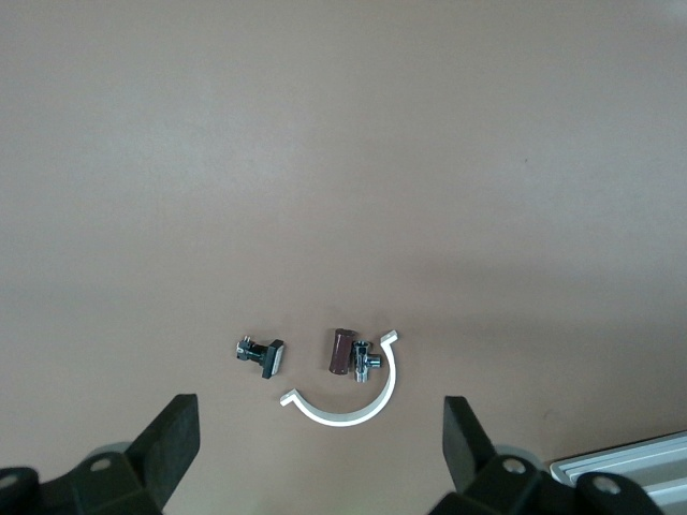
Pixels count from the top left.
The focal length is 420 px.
Input: I want the one farther from the camera, the point at x=478, y=470 or the point at x=609, y=405.
[A] the point at x=609, y=405 [B] the point at x=478, y=470
Output: [A]
